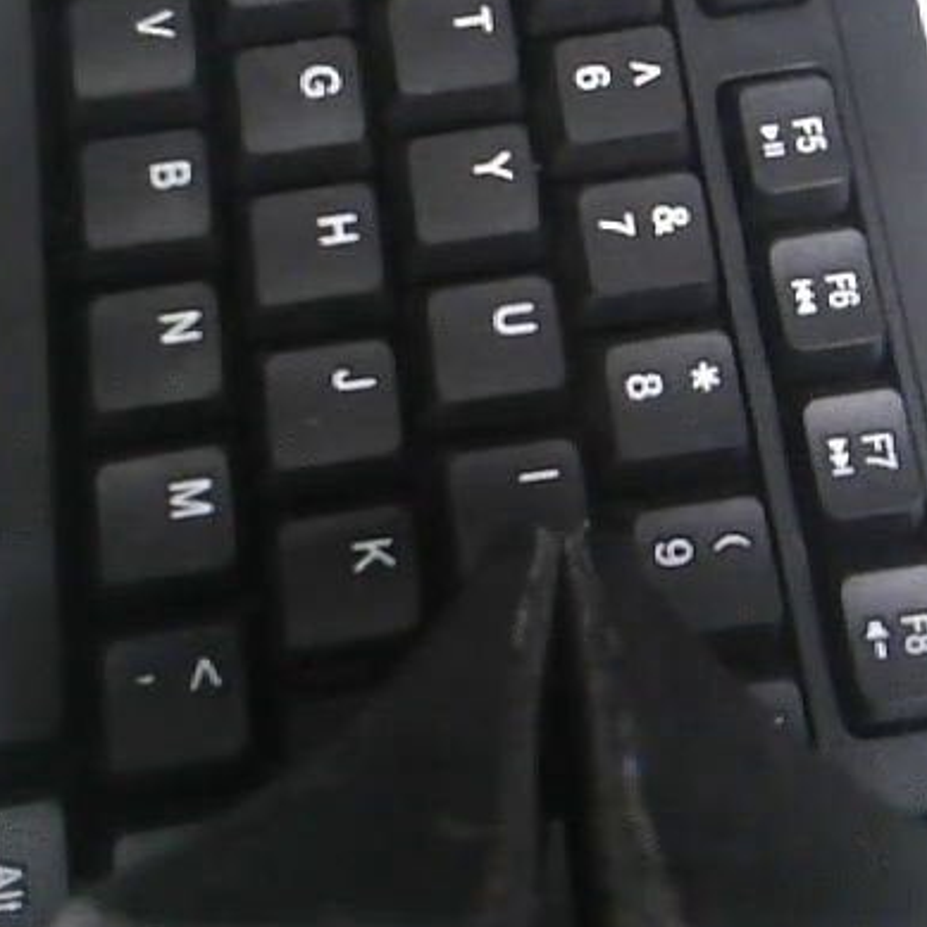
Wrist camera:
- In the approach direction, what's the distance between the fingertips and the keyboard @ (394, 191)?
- approximately 0.035 m
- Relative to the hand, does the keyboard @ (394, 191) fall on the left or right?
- left
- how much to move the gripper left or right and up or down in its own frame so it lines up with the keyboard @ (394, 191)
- 0.019 m to the left, 0.042 m up
